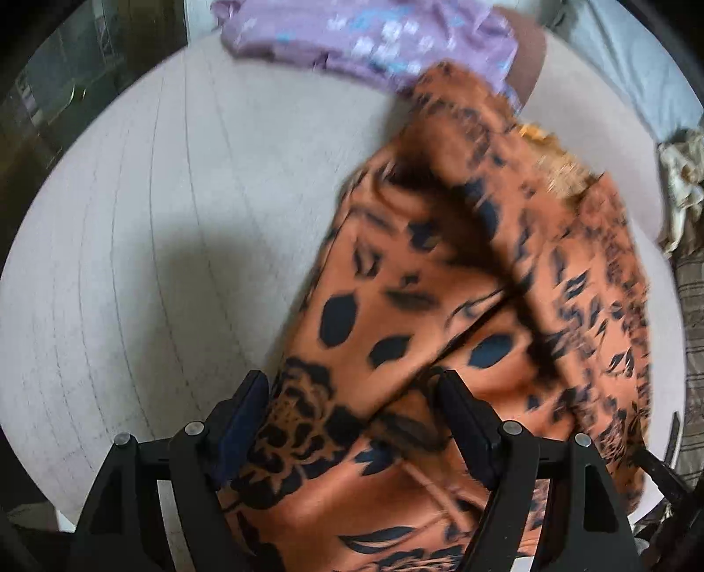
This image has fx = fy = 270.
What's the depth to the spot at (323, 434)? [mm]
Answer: 97 mm.
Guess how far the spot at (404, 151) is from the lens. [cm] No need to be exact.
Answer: The camera is 17 cm from the spot at (404, 151).
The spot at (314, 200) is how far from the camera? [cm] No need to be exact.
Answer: 16 cm, roughly.
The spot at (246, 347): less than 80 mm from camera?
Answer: Nope.
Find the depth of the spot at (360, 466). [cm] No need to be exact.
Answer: Looks like 10 cm.
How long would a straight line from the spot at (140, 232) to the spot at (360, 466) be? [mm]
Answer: 182 mm
